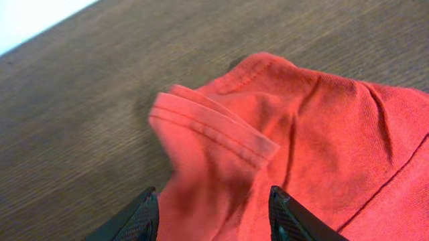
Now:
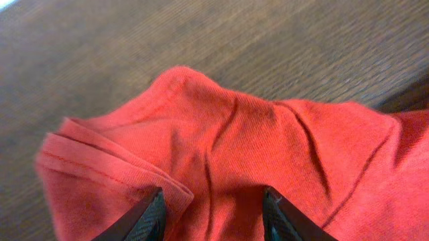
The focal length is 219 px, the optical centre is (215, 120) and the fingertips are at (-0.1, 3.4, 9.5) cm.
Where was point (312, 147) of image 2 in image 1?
[382, 118]
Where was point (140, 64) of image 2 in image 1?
[222, 48]
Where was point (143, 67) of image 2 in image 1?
[225, 51]
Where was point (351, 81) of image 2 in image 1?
[410, 73]
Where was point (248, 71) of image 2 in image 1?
[318, 60]
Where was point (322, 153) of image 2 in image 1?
[389, 123]
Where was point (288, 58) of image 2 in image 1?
[354, 51]
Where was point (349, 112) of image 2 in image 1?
[412, 95]
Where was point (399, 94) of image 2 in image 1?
out of view
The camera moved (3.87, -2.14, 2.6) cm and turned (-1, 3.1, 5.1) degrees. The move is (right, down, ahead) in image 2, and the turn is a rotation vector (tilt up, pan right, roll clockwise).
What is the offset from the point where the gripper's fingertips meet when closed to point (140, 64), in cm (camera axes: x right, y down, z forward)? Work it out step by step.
In image 1: (222, 48)
Lens distortion: small
Without the rotation = (222, 48) rotated by (1, -3.1, -5.1) degrees = (204, 44)
Parallax in x = 204 - 140 = 64 px
Pixels from centre = 204 - 215 = -11 px
Depth = (focal length · move right - pixels from centre · move ahead) / parallax = (219 · 3.87 - (-11) · 2.6) / 64 = (847.53 - (-28.6)) / 64 = 876.13 / 64 = 13.7 cm
Right of the camera = (x - centre x) · depth / focal length = (140 - 215) · 13.7 / 219 = -4.7 cm
Down from the camera = (y - centre y) · depth / focal length = (64 - 120) · 13.7 / 219 = -3.5 cm
Offset = (right, down, depth) - fingertips = (-4.7, -3.5, 13.7) - (-0.1, 3.4, 9.5) = (-4.6, -6.9, 4.2) cm
Would closing now pinch that exact spot? no
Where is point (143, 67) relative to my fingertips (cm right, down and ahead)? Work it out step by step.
In image 1: (225, 51)
Lens distortion: small
Without the rotation = (225, 51) rotated by (1, -3.1, -5.1) degrees = (207, 47)
Parallax in x = 207 - 143 = 64 px
Pixels from centre = 207 - 215 = -8 px
Depth = (focal length · move right - pixels from centre · move ahead) / parallax = (219 · 3.87 - (-8) · 2.6) / 64 = (847.53 - (-20.8)) / 64 = 868.33 / 64 = 13.6 cm
Right of the camera = (x - centre x) · depth / focal length = (143 - 215) · 13.6 / 219 = -4.5 cm
Down from the camera = (y - centre y) · depth / focal length = (67 - 120) · 13.6 / 219 = -3.3 cm
Offset = (right, down, depth) - fingertips = (-4.5, -3.3, 13.6) - (-0.1, 3.4, 9.5) = (-4.4, -6.7, 4.1) cm
Would closing now pinch that exact spot? no
